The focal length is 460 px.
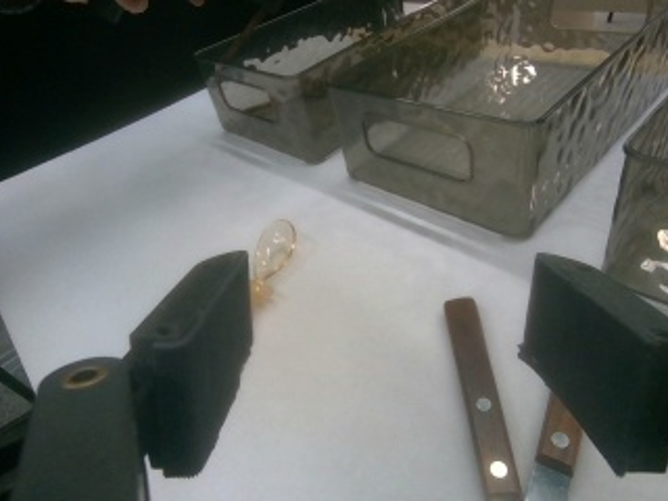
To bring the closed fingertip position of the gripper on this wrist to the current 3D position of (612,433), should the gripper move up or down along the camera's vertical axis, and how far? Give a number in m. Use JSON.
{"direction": "down", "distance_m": 0.024}

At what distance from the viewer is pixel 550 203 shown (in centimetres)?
26.7

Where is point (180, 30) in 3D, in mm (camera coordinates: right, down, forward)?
(-349, -503, 1042)

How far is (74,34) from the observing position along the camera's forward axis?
937 millimetres

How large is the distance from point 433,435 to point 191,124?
0.43m

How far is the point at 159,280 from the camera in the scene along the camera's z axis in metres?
0.31

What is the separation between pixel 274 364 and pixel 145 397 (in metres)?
0.17

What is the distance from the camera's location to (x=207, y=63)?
410mm

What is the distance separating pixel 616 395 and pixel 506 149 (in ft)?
0.60

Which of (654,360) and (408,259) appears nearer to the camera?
(654,360)

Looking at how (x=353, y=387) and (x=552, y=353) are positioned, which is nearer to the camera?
(x=552, y=353)

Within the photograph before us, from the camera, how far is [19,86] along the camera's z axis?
3.097 feet

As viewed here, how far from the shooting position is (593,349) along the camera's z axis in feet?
0.25

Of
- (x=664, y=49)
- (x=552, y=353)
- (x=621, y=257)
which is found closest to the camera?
(x=552, y=353)

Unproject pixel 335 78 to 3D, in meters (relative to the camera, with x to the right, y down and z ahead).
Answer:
(0.001, -0.119, 0.313)

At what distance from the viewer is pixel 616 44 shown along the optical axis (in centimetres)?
39.3

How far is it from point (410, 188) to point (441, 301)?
9.6 centimetres

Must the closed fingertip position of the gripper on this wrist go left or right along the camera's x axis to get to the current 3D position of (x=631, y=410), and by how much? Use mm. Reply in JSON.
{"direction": "right", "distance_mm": 34}

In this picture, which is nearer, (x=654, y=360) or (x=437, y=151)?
(x=654, y=360)

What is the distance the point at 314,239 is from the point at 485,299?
4.79 inches

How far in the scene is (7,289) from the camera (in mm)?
340

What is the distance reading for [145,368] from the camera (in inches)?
2.63

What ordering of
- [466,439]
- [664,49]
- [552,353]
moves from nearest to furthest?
1. [552,353]
2. [466,439]
3. [664,49]

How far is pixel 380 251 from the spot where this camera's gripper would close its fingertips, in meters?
0.17

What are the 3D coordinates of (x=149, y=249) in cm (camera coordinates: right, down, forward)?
(-13.6, -0.1, 34.0)

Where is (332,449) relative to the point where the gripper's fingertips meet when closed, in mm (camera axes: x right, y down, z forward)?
(-13, 79, 83)

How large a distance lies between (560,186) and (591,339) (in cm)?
22.0
